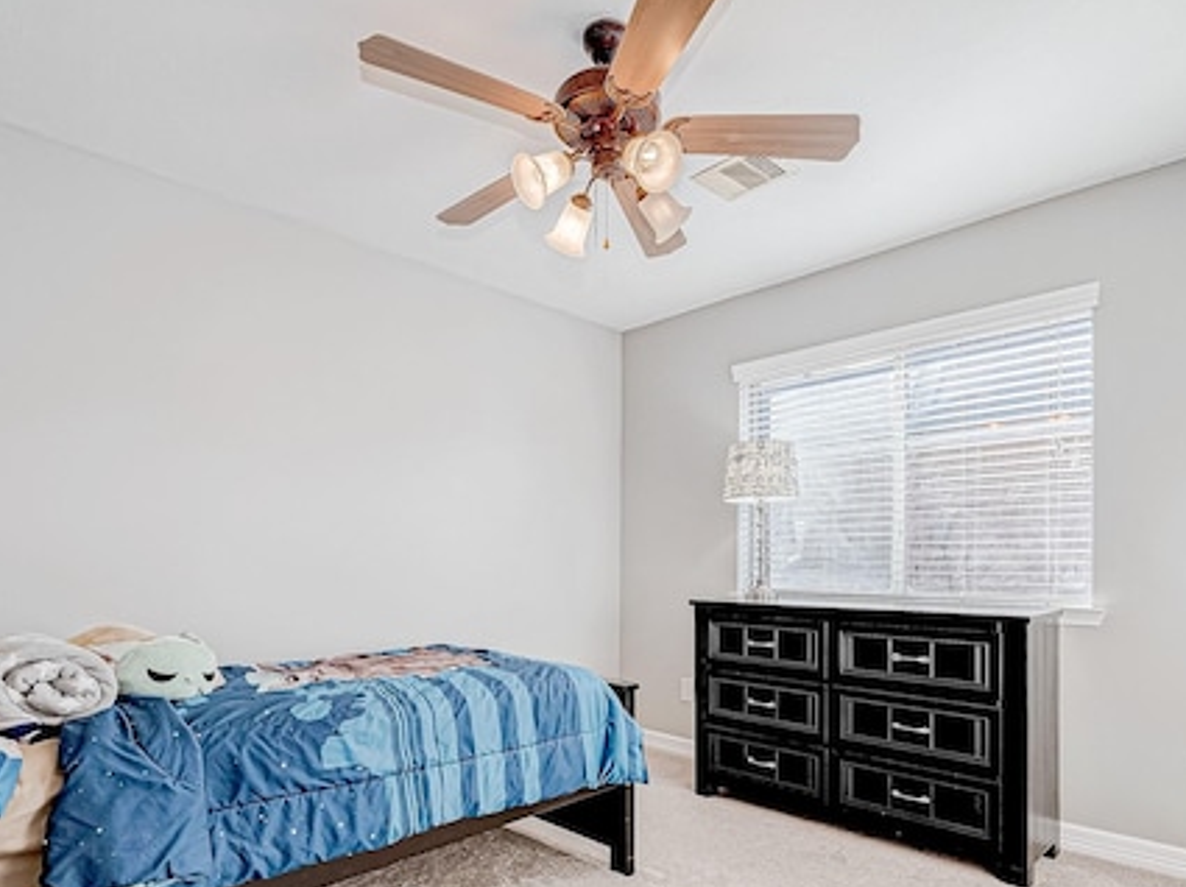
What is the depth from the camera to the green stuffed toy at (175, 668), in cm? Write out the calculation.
Edges: (114, 676), (218, 660)
Actual span parallel to the image plane ≈ 28.1 cm
Span in pixels = sqrt((218 - 114)^2 + (676 - 660)^2) = 105 px
Focal length ≈ 800 px
Distance from the camera = focal length * actual span / span in pixels = 800 * 28.1 / 105 = 214.1 cm
